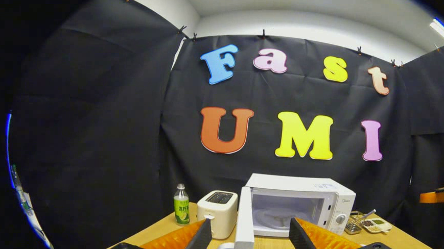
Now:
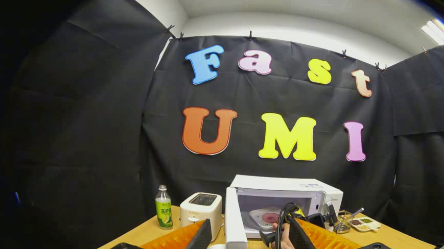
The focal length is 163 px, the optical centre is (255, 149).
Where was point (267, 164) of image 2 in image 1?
[284, 163]
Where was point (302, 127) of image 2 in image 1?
[318, 126]
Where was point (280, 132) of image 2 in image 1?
[296, 131]
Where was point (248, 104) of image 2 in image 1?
[264, 103]
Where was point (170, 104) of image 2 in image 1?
[188, 104]
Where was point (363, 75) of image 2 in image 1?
[379, 72]
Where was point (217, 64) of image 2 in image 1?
[232, 63]
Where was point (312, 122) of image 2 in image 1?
[329, 121]
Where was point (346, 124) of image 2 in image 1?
[363, 123]
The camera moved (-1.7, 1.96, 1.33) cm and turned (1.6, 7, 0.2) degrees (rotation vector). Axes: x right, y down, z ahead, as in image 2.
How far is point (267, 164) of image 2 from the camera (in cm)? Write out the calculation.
Same point in image 1: (284, 163)
Lens distortion: small
Corrected for the turn = (284, 163) rotated by (-1.6, -7, -0.2) degrees = (264, 167)
Disparity in x = 264 − 267 = -3 px, too small to triangulate
Depth ≈ 92.1 cm
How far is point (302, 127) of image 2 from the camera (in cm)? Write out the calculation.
Same point in image 1: (318, 126)
Lens distortion: too large to triangulate
Depth ≈ 95.7 cm
